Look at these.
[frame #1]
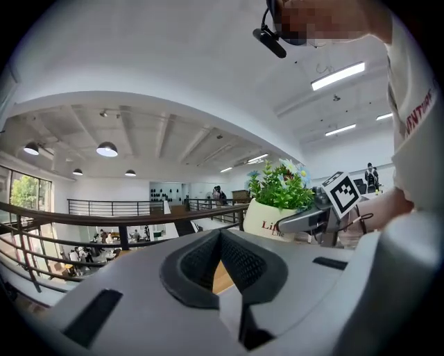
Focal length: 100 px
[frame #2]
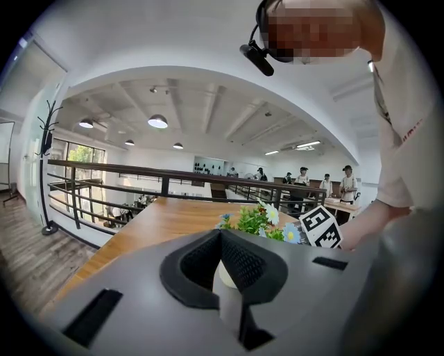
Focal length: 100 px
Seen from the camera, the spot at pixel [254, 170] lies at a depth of five hundred eighty-seven centimetres.
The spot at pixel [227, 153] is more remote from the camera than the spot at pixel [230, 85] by five hundred forty-three centimetres.
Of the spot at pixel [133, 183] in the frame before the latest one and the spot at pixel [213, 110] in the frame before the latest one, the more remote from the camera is the spot at pixel [133, 183] in the frame before the latest one.
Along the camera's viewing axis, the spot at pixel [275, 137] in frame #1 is two hundred thirty-four centimetres out.
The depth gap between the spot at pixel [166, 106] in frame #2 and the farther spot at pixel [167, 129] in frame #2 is one hundred ninety-eight centimetres.
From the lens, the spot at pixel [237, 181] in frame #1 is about six hundred twenty-five centimetres away.
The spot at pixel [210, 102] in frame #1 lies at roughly one hundred twenty-seven centimetres from the camera.
